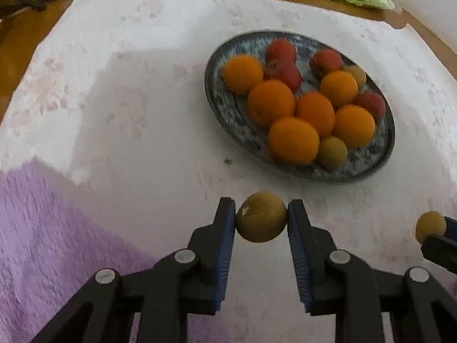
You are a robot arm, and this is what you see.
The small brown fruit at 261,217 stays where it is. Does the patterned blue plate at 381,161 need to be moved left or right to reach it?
left
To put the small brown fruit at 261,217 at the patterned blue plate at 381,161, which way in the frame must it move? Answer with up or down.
up
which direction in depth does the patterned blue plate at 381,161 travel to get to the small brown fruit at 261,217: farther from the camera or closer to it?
closer
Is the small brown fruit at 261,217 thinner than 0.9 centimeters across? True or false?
false
